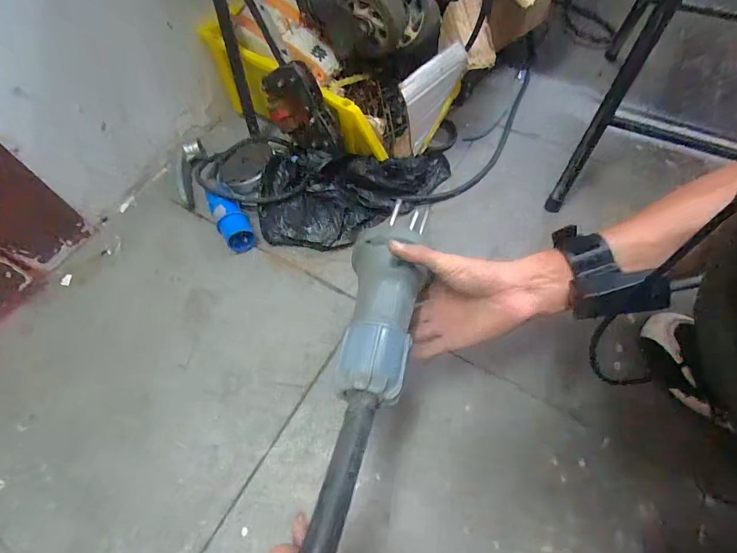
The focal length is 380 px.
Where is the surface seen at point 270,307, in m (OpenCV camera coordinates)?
(-0.143, 0.046, 0.556)

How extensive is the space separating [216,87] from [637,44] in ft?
2.587

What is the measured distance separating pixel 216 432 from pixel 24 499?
221mm

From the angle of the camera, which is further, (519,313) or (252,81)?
(252,81)

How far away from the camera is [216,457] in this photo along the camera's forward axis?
46.2 cm

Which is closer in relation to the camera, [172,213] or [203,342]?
[203,342]

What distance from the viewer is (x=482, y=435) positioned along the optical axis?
0.470 meters

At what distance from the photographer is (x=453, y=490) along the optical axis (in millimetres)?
443

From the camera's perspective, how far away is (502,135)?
2.271 feet

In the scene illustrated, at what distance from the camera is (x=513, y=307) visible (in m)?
0.358

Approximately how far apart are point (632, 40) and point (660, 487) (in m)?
0.777

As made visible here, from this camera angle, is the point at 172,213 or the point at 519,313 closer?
the point at 519,313

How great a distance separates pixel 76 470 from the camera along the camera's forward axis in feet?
1.487

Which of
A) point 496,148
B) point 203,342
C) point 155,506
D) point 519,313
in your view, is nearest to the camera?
point 519,313

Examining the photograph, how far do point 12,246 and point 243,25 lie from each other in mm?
449

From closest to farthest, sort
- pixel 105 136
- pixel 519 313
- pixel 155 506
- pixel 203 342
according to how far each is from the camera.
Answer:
pixel 519 313, pixel 155 506, pixel 203 342, pixel 105 136

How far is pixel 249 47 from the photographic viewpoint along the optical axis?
22.70 inches

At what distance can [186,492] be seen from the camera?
446mm

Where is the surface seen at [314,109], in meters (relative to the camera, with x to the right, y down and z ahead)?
(-0.076, -0.238, 0.545)

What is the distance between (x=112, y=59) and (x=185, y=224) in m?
0.251

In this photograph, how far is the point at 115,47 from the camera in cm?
54.6

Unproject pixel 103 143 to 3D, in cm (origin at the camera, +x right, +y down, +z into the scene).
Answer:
(-41.0, -20.5, 59.0)

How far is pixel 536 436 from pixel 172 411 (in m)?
0.455
